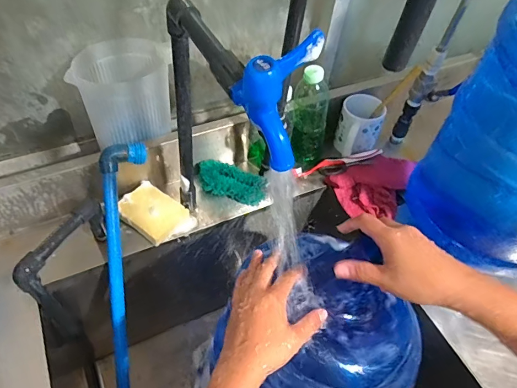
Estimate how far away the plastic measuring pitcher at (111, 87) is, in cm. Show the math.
Endpoints: (117, 39), (117, 144)
True size ≈ 17.4 cm
Apparent size = 144 - 39 = 105 px
Focal length ≈ 400 px
Depth = focal length × true size / apparent size = 400 × 17.4 / 105 = 66.3 cm
